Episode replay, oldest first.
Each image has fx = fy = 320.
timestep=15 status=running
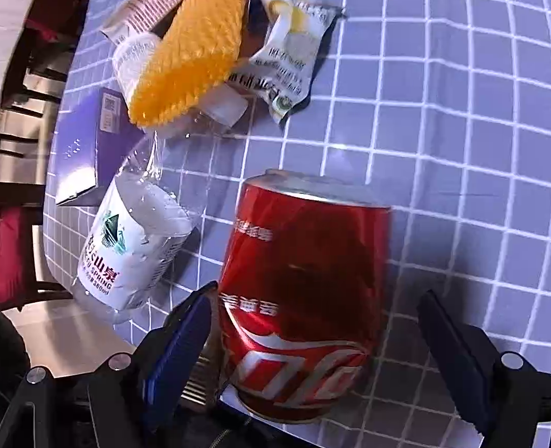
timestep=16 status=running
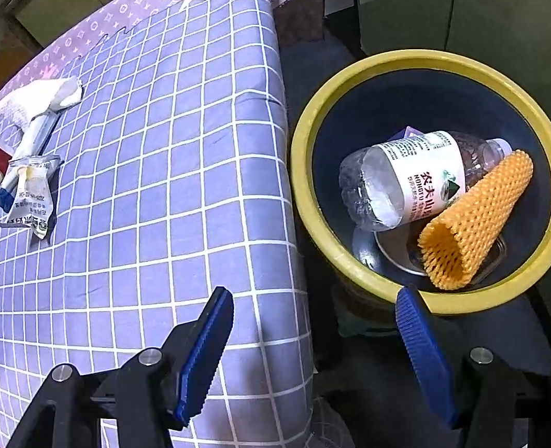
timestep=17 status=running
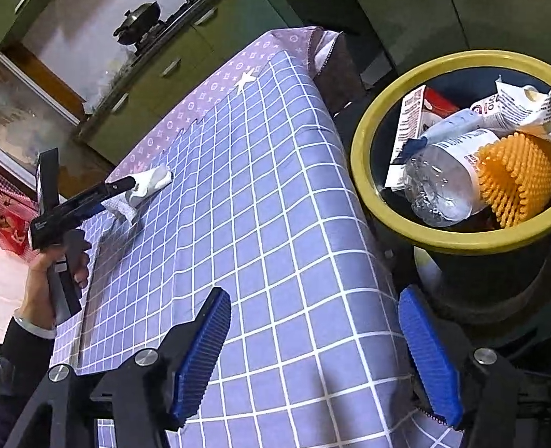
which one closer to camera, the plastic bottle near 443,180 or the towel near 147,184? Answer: plastic bottle
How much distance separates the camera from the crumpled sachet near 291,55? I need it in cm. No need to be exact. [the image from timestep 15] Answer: 16
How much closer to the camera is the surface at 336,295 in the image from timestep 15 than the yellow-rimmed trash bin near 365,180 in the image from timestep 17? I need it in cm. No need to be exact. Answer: 14
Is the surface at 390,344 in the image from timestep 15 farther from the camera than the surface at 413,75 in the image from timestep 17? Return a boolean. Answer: False
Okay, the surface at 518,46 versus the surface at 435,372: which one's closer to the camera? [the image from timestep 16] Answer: surface at 435,372
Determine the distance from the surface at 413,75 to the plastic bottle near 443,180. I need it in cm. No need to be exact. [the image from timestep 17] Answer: 15
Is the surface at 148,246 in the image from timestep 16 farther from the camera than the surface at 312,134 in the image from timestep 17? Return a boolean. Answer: False
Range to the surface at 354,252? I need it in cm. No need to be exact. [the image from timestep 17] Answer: 19
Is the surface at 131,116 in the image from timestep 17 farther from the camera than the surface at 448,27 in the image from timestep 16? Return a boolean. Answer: True
